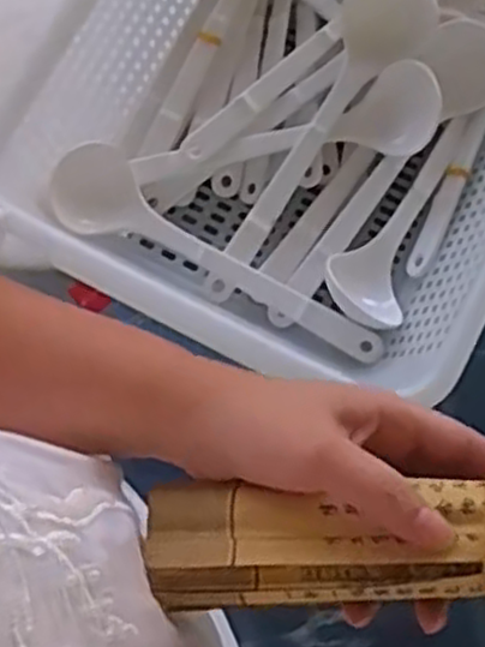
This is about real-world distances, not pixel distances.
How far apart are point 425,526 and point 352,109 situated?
392 mm

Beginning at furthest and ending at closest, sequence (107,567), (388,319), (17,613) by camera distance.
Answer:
(388,319) > (107,567) > (17,613)

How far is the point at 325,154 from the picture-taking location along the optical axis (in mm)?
661

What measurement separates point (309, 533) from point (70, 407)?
109 millimetres

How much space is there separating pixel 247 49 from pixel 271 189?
12.6 centimetres

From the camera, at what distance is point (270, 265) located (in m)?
0.645

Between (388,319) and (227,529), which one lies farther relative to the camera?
(388,319)

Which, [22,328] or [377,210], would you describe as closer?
[22,328]

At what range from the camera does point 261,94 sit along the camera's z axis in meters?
0.646

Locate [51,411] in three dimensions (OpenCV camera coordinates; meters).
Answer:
(-0.079, 0.036, 0.358)

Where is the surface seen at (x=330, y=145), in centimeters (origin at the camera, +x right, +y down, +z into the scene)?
(6.9, -13.9, 65.9)

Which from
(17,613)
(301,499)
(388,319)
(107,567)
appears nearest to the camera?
(17,613)

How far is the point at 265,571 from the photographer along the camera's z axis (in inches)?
13.41

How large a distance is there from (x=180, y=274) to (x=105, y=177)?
0.096 m

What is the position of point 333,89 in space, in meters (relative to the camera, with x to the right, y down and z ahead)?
(0.069, -0.178, 0.639)

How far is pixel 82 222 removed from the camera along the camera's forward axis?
634 millimetres

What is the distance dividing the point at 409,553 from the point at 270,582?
0.055m

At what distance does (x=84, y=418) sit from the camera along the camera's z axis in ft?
1.181

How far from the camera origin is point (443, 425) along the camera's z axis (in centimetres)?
35.4

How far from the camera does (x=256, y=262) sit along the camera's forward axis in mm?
650

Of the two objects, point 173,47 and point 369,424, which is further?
point 173,47

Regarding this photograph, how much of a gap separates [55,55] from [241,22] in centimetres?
16.2

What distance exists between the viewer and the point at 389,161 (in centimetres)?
64.1
